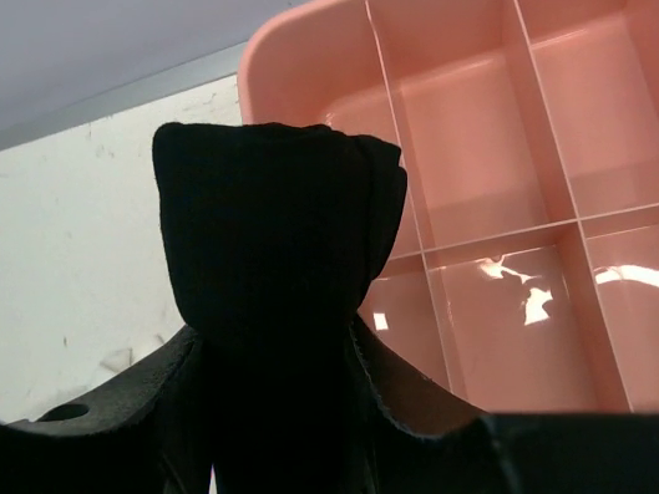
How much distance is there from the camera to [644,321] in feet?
0.754

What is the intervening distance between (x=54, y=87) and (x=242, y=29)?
0.482 feet

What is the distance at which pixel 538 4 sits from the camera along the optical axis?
0.791ft

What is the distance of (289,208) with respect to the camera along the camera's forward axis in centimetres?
10.1

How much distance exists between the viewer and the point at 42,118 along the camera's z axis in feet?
1.222

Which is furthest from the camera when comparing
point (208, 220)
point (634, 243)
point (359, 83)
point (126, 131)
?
point (126, 131)

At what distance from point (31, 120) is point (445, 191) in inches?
12.97

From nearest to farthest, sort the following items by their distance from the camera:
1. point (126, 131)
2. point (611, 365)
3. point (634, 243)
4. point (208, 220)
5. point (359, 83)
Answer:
point (208, 220), point (611, 365), point (634, 243), point (359, 83), point (126, 131)

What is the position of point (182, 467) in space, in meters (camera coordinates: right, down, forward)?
(-0.027, 0.040, 0.088)

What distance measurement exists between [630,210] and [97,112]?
34.9 cm

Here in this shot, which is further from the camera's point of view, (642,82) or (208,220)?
(642,82)

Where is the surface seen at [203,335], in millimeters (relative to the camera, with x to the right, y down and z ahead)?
(-29, 20, 110)

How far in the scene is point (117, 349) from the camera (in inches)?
12.56

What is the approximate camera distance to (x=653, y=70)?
0.232 metres

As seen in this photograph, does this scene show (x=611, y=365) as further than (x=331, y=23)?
No

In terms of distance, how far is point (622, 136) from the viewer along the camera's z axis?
0.242 m

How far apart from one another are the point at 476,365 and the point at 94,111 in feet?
1.048

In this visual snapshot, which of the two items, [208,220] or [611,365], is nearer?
[208,220]

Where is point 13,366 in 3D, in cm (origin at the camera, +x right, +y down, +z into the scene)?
(-23.1, 8.7, 34.6)

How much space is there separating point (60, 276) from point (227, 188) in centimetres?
30.2

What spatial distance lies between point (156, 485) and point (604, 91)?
267 mm

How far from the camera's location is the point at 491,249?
251mm

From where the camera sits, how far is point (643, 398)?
8.91 inches
